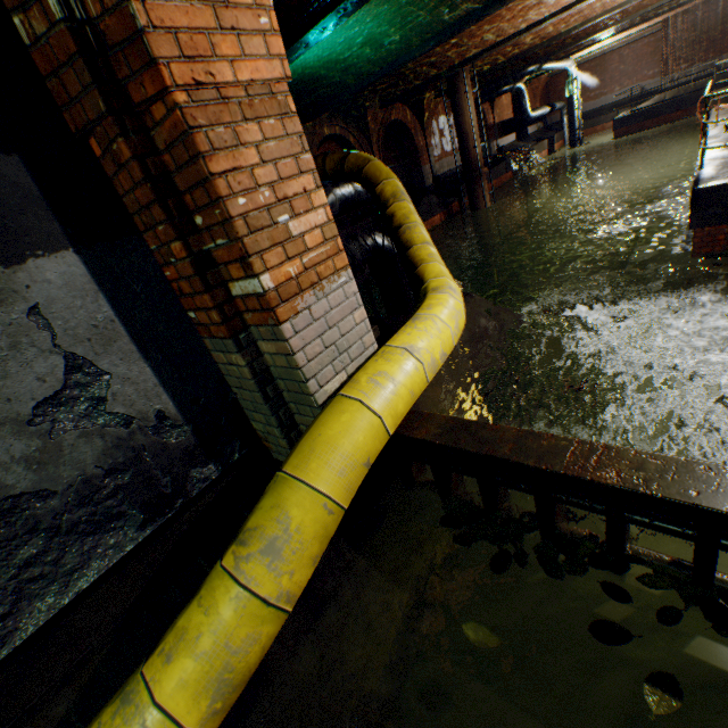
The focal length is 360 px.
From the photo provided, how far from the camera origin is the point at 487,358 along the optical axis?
3672mm

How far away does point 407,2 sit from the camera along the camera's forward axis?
766 cm

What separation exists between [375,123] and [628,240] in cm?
1431

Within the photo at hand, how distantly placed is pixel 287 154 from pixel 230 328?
98 cm

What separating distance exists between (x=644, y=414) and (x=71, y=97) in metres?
3.89

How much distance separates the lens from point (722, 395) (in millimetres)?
2773

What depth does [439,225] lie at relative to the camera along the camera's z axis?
58.9 ft

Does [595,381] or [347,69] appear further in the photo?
[347,69]

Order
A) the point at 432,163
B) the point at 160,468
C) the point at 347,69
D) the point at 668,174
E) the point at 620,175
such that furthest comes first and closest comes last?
1. the point at 620,175
2. the point at 668,174
3. the point at 432,163
4. the point at 347,69
5. the point at 160,468

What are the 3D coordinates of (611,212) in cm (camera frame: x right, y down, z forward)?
(1686, -1035, 2481)

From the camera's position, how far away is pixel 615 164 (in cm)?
2583

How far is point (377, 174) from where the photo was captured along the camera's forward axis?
4992mm

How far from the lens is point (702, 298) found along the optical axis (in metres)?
6.98

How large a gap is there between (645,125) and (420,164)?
638 inches

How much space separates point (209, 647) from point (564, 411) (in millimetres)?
2820

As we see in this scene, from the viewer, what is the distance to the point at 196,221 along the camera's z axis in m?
1.88

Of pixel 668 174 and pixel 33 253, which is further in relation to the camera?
pixel 668 174

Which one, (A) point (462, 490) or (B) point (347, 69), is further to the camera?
(B) point (347, 69)

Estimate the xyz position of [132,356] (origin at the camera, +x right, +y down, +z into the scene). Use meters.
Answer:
(-1.31, -0.04, 2.06)

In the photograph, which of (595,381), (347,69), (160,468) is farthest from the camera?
(347,69)

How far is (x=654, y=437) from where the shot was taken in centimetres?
249

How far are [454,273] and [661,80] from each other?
61.2 feet

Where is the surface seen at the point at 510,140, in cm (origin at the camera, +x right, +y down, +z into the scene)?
(1180, -1805, 2939)
